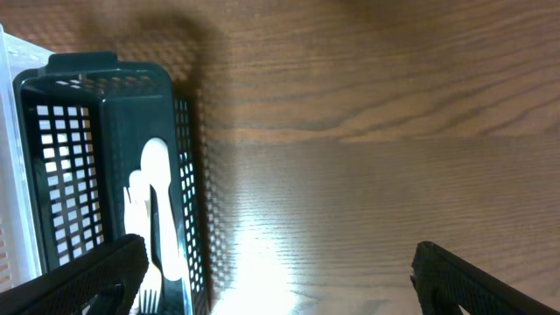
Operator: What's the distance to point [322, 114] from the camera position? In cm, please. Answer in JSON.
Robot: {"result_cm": 29.7}
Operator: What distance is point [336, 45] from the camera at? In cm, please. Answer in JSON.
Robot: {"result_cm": 28.9}
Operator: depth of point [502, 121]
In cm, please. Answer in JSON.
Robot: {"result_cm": 28.9}
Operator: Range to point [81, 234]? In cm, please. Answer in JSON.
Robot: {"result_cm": 27.6}
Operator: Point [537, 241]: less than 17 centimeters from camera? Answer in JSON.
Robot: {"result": false}
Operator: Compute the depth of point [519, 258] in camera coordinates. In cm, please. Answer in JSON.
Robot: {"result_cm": 30.5}
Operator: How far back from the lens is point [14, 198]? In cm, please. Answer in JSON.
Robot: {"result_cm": 31.8}
